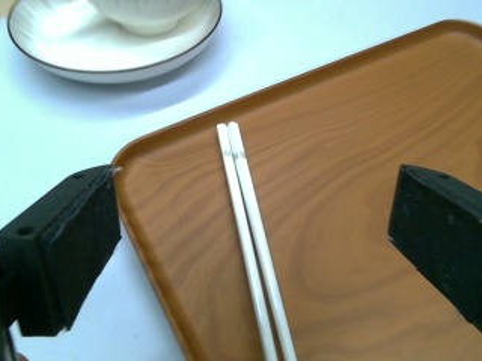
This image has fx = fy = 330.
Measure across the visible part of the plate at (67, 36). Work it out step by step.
Actual span ≈ 15.2 cm
Edge pixels: (14, 41), (208, 41)
Span in the image = 208 − 14 = 194 px
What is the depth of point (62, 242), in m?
0.07
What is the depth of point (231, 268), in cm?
18.4
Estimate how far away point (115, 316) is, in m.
0.17
